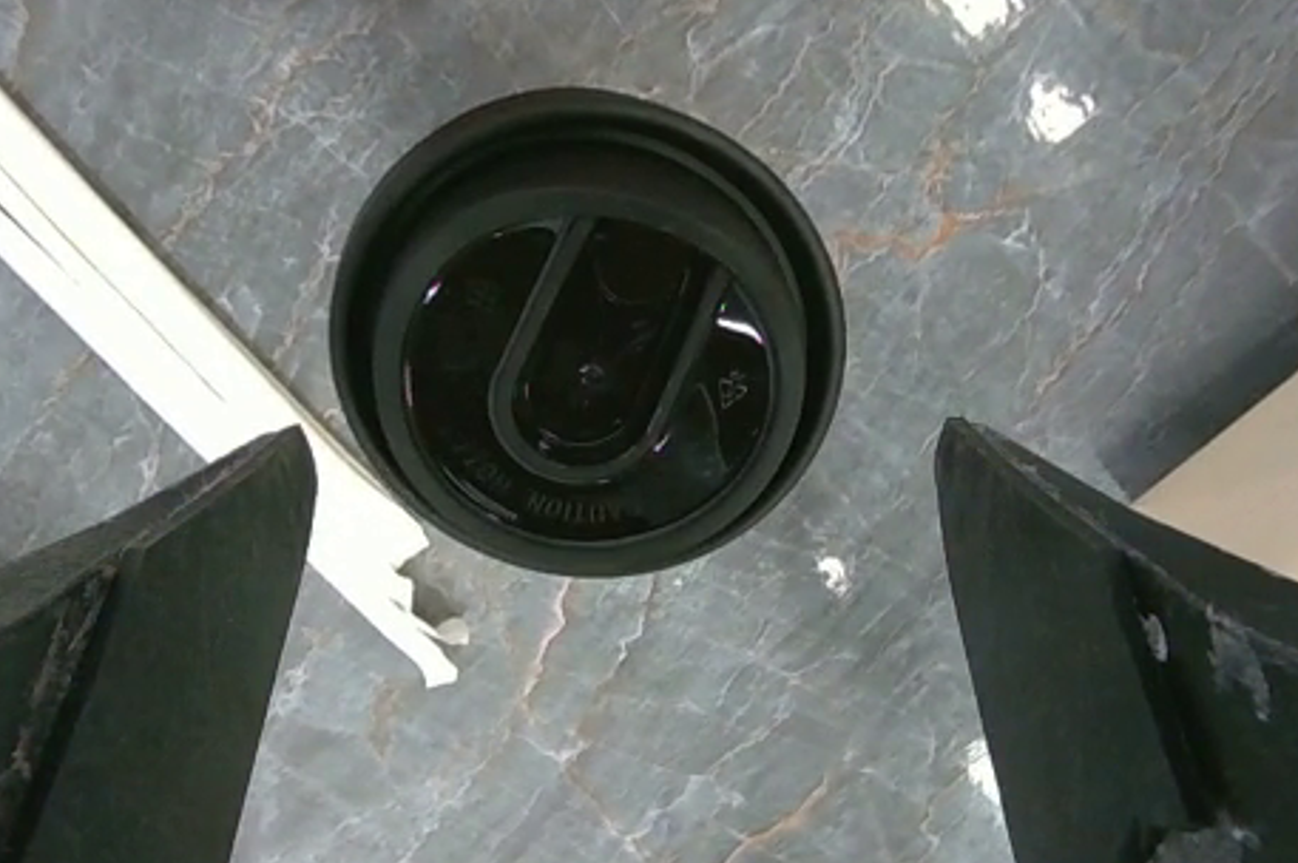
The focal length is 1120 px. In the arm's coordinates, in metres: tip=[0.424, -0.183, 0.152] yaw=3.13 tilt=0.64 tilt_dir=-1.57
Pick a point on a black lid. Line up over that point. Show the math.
Black lid: pixel (592, 330)
Spot straight below the gripper: (629, 376)
Offset right in the image: about -0.005 m
Offset up in the image: about 0.008 m
Image right, in the arm's axes = (cos(yaw), sin(yaw)) = (cos(3.13), sin(3.13)) = (-1.000, 0.012)
Image up, in the arm's axes = (-sin(yaw), cos(yaw)) = (-0.012, -1.000)
Move = offset right * image right + offset up * image up = -0.005 * (-1.000, 0.012) + 0.008 * (-0.012, -1.000) = (0.005, -0.008) m
Target = tip + move = (0.424, -0.183) + (0.005, -0.008) = (0.429, -0.191) m
Length of the move = sqrt(0.005^2 + (-0.008)^2) = 0.009 m
Lined up already (within 0.02 m)? 0.009 < 0.02, so yes
